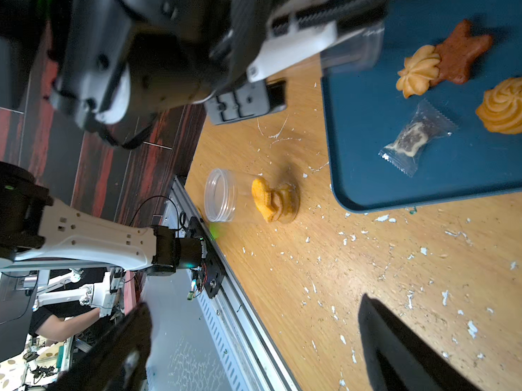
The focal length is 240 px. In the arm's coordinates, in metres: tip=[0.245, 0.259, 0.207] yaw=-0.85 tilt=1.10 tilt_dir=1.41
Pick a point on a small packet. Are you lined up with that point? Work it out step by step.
Small packet: pixel (418, 139)
Going straight down, the gripper lands at: (426, 282)
Gap right in the image: about 0.022 m (as if seen from straight overhead; perspective puts the point's pixel left of the landing spot)
Gap up in the image: about 0.119 m
Image right, in the arm's axes = (cos(yaw), sin(yaw)) = (cos(-0.85), sin(-0.85)) = (0.660, -0.751)
Image up, in the arm's axes = (-sin(yaw), cos(yaw)) = (0.751, 0.660)
Move = gap right * image right + gap up * image up = 0.022 * (0.660, -0.751) + 0.119 * (0.751, 0.660) = (0.104, 0.062) m
New position = tip + move = (0.245, 0.259) + (0.104, 0.062) = (0.349, 0.321) m
Length of the move = sqrt(0.104^2 + 0.062^2) = 0.121 m
Lined up (within 0.02 m)? 0.121 >= 0.02, so no
